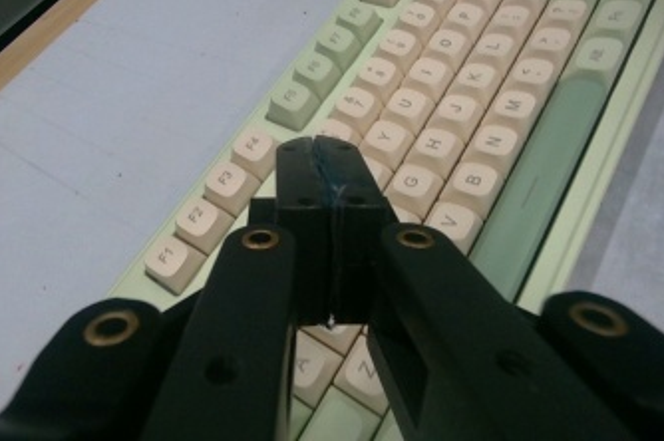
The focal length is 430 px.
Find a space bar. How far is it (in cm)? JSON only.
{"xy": [505, 249], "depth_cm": 14.0}
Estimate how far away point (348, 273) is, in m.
0.088
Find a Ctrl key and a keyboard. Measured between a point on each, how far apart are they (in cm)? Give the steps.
Ctrl key: at (173, 261), depth: about 16.1 cm
Keyboard: at (476, 68), depth: about 17.9 cm
Gap across the image: about 14.3 cm
Depth gap = 17.9 - 16.1 = 1.8 cm
Straight-line distance = sqrt(gap across the image^2 + depth gap^2) = sqrt(14.3^2 + 1.8^2) = 14.4 cm
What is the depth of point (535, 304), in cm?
13.5
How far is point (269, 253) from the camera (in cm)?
7.6
